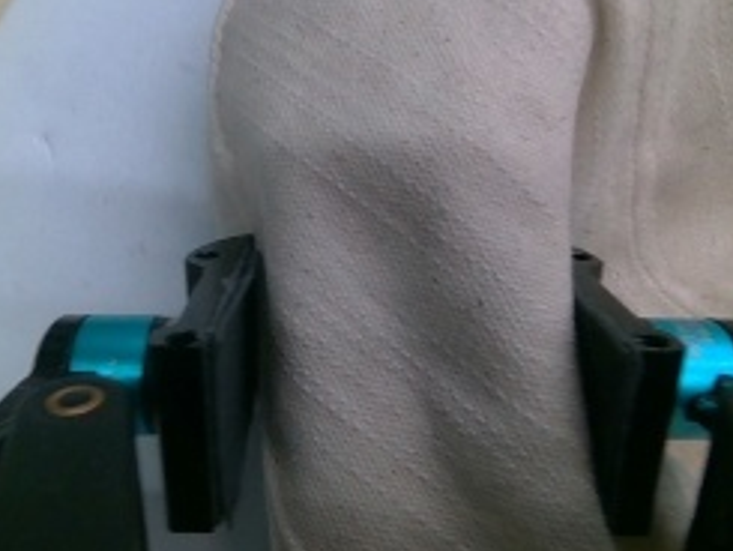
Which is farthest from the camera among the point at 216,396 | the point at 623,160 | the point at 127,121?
the point at 127,121

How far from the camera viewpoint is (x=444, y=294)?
0.078 m

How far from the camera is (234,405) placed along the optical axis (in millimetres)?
77

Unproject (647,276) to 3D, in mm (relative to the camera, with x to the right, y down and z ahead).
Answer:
(46, 0, 110)

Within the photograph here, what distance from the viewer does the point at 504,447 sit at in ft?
0.249

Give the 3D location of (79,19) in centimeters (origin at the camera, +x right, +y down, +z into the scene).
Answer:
(-6.3, -5.6, 13.7)

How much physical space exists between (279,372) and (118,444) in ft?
0.083

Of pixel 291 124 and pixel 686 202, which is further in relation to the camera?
pixel 686 202

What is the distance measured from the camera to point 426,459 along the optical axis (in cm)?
7.8

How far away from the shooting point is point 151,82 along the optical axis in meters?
0.132

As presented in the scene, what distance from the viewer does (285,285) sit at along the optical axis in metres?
0.081

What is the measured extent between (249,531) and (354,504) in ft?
0.117

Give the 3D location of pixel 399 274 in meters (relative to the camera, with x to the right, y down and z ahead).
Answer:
(0.004, 0.000, 0.079)

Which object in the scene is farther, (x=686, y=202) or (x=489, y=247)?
(x=686, y=202)

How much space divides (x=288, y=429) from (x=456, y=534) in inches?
0.90

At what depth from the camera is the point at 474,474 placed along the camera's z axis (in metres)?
0.077

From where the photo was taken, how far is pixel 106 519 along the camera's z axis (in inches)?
1.99

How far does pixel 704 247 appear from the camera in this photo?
0.114 meters

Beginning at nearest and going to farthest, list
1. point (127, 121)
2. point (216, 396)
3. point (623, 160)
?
1. point (216, 396)
2. point (623, 160)
3. point (127, 121)

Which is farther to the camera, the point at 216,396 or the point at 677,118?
the point at 677,118

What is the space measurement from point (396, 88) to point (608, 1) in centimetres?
3.7

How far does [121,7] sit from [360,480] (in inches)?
4.64

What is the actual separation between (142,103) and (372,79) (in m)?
0.069
